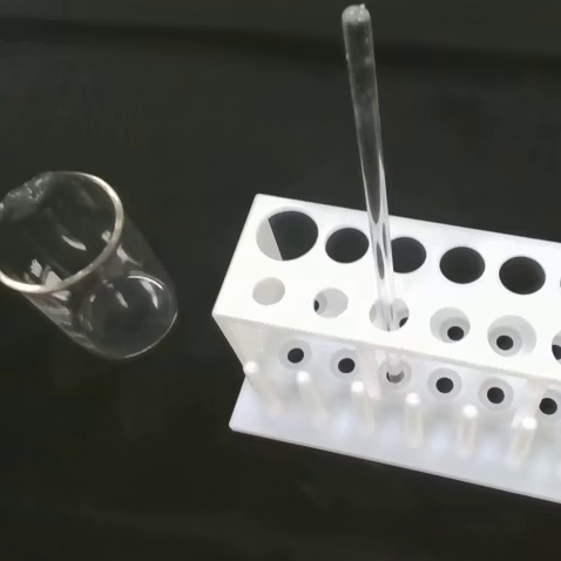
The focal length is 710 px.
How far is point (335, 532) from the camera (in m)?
0.369
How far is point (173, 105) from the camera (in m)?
0.512
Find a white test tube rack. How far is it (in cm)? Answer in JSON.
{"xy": [560, 367], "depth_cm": 31.2}
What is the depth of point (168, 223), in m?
0.464
